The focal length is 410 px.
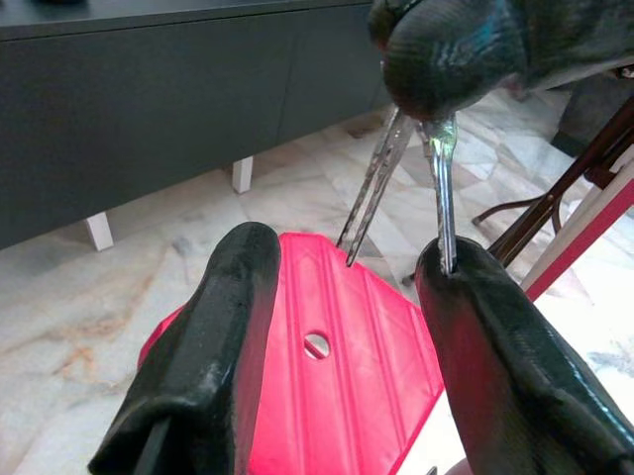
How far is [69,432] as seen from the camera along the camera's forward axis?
0.712 meters

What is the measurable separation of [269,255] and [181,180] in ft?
2.556

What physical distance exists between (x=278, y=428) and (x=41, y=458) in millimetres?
581

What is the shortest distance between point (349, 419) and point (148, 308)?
65.9cm

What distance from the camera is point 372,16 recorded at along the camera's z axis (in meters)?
0.077

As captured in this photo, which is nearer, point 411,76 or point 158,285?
point 411,76

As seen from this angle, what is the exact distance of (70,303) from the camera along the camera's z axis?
86.8cm

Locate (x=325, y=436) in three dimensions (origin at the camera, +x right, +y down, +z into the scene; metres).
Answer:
(0.007, 0.181, 0.361)

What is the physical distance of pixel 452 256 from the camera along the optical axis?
0.261 feet

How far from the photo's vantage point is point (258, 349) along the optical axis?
76 millimetres

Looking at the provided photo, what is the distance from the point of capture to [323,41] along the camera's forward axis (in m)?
0.856

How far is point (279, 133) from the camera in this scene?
94.3 centimetres

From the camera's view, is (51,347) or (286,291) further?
(51,347)

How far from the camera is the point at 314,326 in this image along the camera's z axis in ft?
1.423

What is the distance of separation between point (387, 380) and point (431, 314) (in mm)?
342

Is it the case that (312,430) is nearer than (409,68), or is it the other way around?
(409,68)

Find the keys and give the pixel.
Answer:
[391,146]

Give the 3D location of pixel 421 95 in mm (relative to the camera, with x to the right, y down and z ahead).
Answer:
(17, -23, 65)
